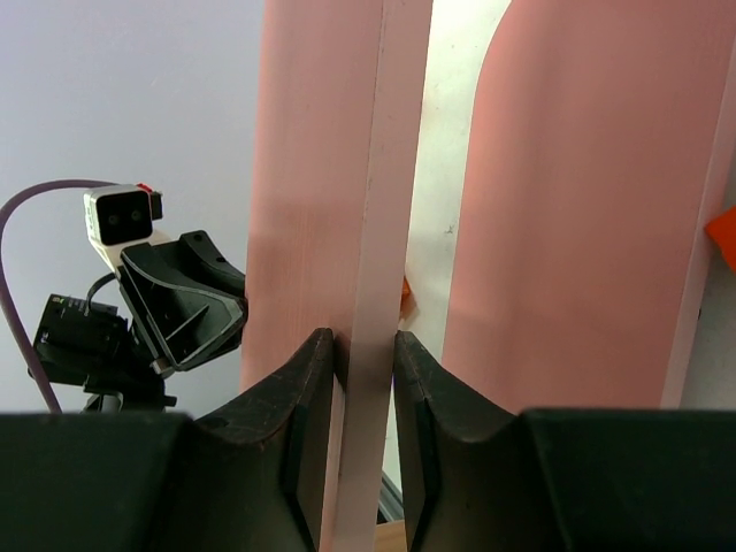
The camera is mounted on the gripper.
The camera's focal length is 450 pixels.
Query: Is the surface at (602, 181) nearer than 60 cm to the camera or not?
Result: yep
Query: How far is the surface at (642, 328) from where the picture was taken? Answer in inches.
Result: Roughly 8.8 in.
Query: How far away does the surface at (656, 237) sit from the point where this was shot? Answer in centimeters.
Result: It's roughly 21.7 cm from the lens.
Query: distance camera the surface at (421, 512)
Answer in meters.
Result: 0.074 m or so.
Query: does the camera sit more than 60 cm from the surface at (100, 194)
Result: nope
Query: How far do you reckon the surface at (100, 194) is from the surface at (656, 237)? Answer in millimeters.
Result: The distance is about 360 mm.
